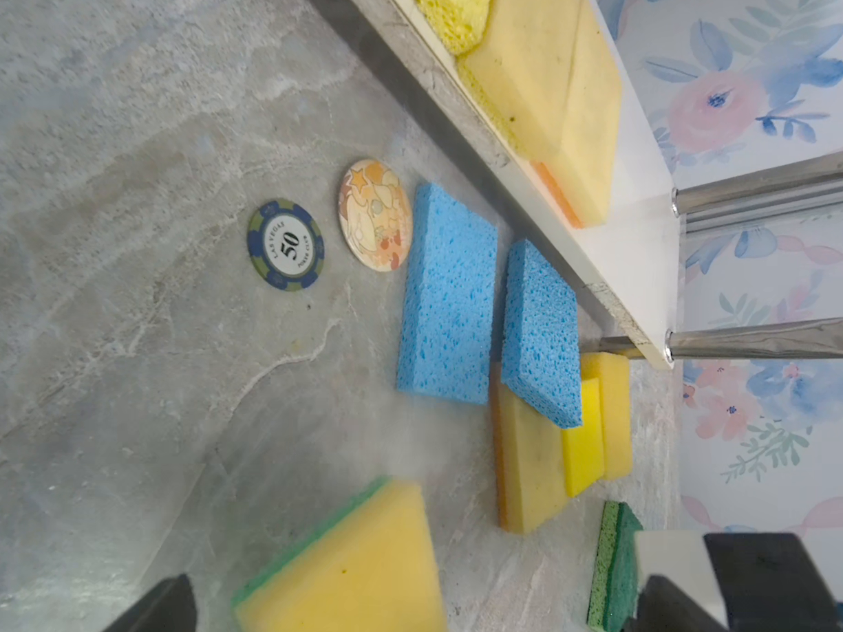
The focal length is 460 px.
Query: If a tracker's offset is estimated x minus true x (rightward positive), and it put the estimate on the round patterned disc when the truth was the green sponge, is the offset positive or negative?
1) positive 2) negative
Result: 2
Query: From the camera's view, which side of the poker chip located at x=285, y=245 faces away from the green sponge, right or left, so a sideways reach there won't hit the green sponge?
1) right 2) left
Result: 2
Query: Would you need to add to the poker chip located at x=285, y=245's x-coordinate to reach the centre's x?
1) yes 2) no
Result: 1
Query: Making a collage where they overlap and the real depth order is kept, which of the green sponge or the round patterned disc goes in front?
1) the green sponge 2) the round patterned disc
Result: 2
